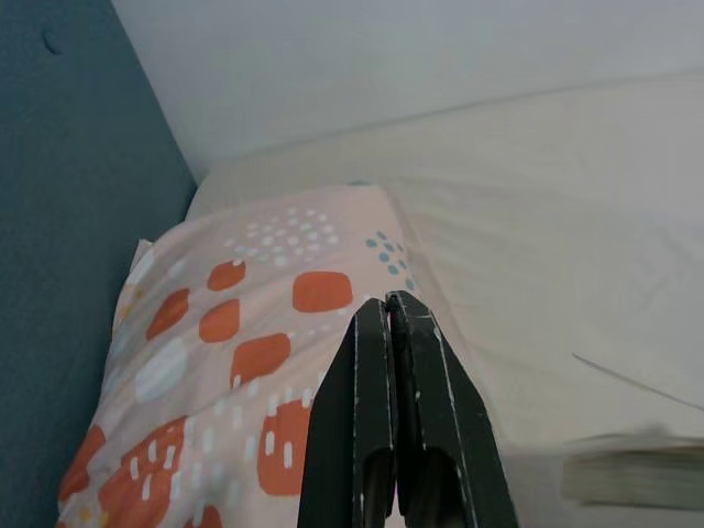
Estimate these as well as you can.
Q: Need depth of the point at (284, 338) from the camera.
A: 0.395 meters
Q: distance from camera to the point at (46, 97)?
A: 0.469 meters
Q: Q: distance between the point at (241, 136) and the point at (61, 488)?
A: 0.655 meters
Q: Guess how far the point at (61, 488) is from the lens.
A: 0.365 meters
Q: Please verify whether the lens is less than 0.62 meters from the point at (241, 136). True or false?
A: False
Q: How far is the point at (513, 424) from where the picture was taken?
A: 0.430 meters
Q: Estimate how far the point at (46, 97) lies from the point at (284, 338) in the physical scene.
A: 0.359 meters
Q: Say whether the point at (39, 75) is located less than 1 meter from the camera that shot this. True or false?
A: True
